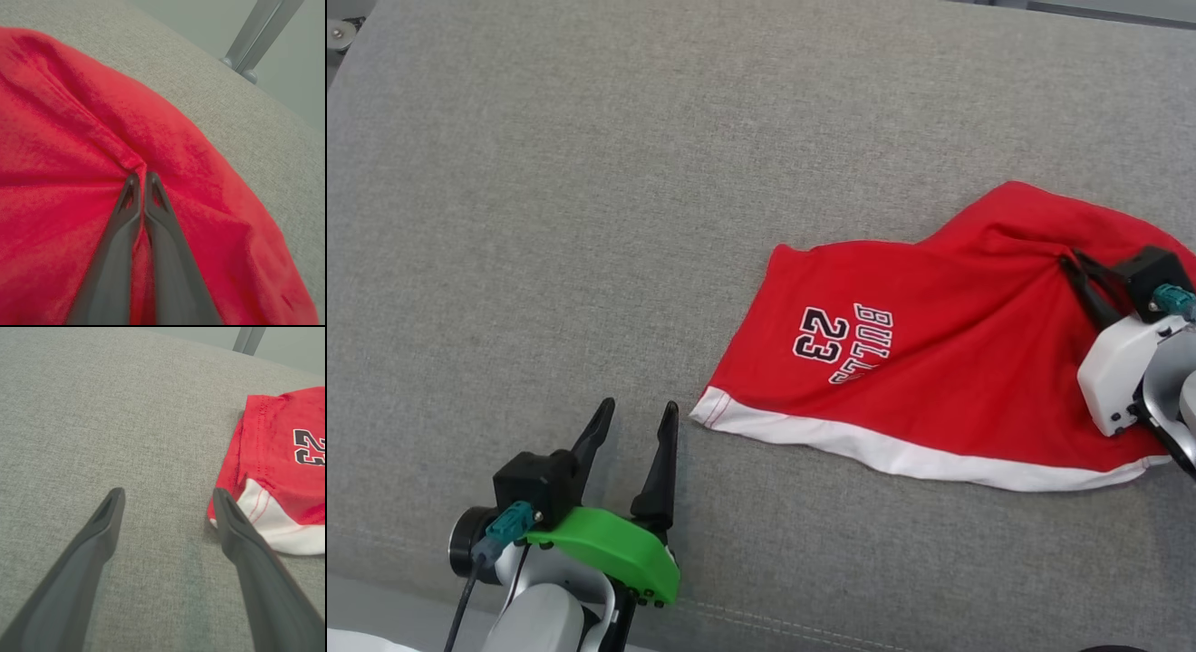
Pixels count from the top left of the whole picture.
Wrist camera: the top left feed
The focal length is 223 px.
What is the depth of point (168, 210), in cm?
8.1
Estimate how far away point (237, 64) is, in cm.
52.0
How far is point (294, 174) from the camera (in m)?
0.166
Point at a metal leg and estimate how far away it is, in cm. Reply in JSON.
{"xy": [258, 36], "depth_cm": 46.4}
